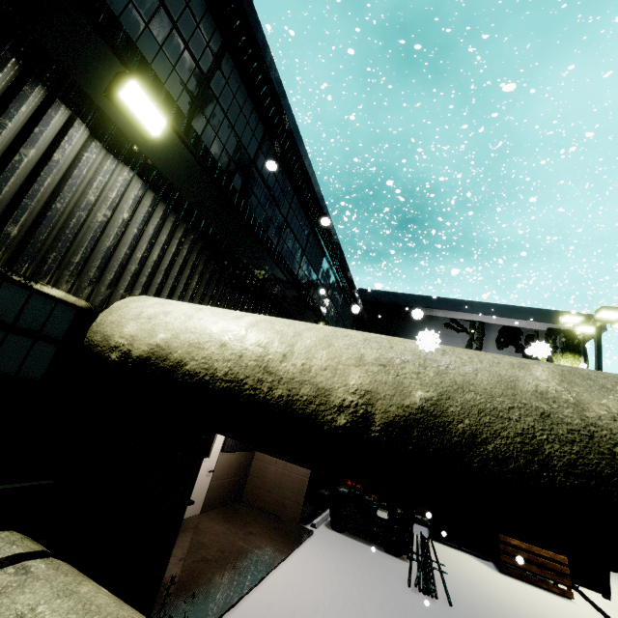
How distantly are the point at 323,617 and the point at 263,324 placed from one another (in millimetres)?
6018

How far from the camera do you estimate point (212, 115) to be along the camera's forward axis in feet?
13.0

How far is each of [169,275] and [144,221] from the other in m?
0.64

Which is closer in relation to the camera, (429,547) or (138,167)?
(138,167)

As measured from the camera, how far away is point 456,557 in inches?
411

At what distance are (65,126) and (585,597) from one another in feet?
55.2

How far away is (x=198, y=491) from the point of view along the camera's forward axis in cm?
784

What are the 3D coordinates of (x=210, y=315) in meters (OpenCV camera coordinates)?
(-0.83, 0.05, 2.62)

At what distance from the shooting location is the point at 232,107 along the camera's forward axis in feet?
14.1

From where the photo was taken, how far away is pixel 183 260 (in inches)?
144

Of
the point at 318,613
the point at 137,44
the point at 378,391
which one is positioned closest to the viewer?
the point at 378,391

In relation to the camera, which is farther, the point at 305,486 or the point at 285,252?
the point at 305,486

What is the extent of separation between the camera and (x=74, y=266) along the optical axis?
258 cm

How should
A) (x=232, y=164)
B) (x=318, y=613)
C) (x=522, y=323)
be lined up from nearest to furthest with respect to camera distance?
1. (x=232, y=164)
2. (x=318, y=613)
3. (x=522, y=323)

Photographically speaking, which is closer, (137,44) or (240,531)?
(137,44)

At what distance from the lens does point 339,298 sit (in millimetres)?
10477

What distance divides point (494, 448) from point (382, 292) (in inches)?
657

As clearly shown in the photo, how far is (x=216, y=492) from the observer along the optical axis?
28.1ft

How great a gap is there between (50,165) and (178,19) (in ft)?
7.62

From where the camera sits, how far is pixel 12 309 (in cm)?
235

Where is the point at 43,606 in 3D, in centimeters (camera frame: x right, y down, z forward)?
(-143, 161, 167)

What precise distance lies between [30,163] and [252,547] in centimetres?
803

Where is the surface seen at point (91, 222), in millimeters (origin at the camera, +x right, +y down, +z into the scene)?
(-1865, -740, 2646)
